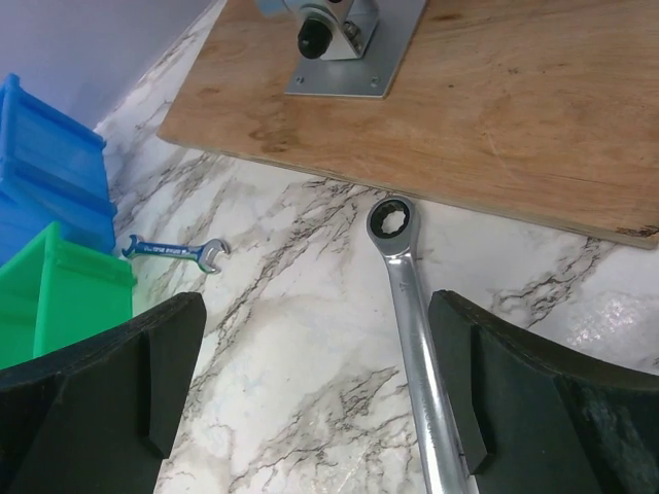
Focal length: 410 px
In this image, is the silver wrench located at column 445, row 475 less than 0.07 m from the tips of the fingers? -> No.
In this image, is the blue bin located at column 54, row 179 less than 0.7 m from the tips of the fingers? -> Yes.
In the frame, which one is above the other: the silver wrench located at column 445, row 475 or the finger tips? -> The finger tips.
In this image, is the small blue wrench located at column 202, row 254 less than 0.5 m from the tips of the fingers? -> Yes.
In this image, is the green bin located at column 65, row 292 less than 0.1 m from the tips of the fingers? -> No.
